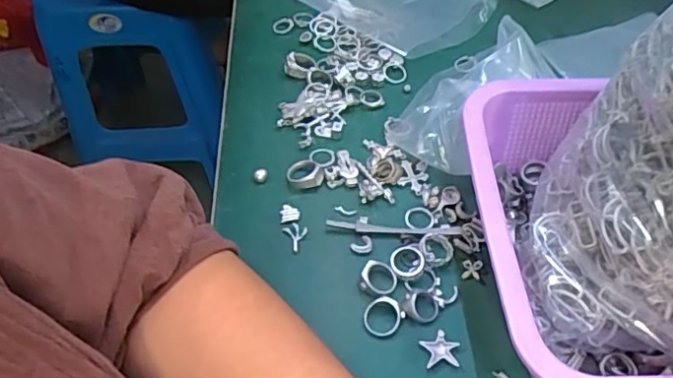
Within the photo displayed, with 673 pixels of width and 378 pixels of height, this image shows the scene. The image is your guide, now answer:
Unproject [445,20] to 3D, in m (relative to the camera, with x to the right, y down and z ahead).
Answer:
(0.104, -0.161, 0.536)

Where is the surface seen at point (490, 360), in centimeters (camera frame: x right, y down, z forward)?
(9.4, 10.6, 34.5)

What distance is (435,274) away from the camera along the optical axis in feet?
1.263

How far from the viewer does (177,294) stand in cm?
29.8

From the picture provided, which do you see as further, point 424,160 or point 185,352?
point 424,160

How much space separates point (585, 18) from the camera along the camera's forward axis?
58.4cm

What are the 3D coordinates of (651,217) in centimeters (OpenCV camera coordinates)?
(14.6, 1.3, 25.8)

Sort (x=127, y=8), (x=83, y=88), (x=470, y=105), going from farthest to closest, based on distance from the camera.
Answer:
(x=83, y=88) > (x=127, y=8) > (x=470, y=105)

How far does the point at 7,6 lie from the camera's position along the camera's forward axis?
1.338 metres

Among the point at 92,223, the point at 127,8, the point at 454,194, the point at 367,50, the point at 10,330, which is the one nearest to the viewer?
the point at 10,330

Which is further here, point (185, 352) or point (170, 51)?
point (170, 51)

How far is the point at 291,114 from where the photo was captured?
0.472 meters

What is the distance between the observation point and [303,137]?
464 mm

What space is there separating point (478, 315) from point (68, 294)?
0.246m

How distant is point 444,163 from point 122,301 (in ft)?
0.851

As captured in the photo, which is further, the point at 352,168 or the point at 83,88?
the point at 83,88

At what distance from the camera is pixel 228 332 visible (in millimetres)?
287

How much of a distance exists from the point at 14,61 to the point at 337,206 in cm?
130.4

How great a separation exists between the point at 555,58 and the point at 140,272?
1.545ft

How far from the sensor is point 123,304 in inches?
10.68

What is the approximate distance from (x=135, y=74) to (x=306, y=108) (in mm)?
1052

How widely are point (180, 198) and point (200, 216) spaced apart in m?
0.030

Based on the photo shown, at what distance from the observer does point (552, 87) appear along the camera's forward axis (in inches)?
15.24
